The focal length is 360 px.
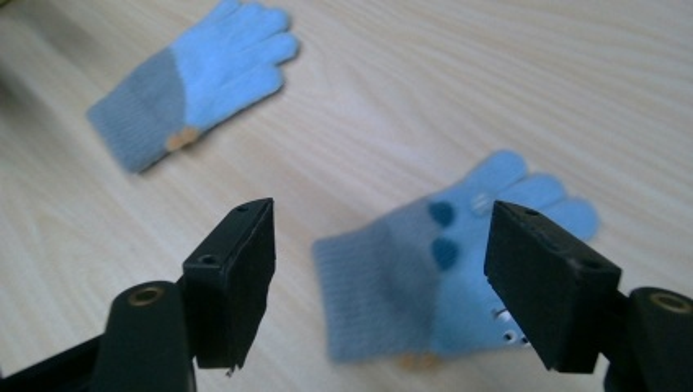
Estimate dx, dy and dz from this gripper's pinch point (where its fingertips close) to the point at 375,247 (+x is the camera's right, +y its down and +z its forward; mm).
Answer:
(5, 17, 51)

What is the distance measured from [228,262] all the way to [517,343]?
0.460 feet

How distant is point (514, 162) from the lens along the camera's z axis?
0.592 ft

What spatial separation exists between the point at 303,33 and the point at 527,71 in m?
0.140

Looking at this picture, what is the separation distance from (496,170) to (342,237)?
8.4 centimetres

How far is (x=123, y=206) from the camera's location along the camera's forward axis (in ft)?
0.672

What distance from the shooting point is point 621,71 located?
0.194 m

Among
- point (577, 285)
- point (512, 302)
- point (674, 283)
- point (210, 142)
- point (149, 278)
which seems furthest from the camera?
point (210, 142)

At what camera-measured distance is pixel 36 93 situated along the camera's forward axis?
24.4 centimetres

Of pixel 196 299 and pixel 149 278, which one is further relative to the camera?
pixel 149 278

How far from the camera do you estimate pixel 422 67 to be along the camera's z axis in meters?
0.211

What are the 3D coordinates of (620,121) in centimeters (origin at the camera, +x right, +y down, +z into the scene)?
(14.4, -3.9, 18.5)

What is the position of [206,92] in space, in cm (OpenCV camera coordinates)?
(-8.3, -6.2, 21.2)

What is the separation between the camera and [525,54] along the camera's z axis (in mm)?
206

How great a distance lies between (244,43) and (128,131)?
88 mm

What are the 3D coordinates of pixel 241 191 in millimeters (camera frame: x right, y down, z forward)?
(-59, -2, 199)

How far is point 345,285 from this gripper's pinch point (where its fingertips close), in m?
0.058

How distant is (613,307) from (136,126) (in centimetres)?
22.8

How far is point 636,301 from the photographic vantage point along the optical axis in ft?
0.201

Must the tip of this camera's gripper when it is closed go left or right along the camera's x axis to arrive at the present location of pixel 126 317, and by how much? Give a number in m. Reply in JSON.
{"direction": "left", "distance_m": 0.045}

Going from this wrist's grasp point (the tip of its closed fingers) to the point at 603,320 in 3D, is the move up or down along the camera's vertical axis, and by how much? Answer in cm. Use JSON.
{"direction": "down", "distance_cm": 1.7}

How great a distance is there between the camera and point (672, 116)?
18.2cm

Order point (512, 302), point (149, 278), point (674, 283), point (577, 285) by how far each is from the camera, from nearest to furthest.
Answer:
point (577, 285), point (512, 302), point (674, 283), point (149, 278)

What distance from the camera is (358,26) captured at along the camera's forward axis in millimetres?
228

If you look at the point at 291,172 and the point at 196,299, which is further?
the point at 291,172

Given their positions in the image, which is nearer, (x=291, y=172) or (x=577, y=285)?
(x=577, y=285)

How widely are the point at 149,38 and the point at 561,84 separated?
26.8 centimetres
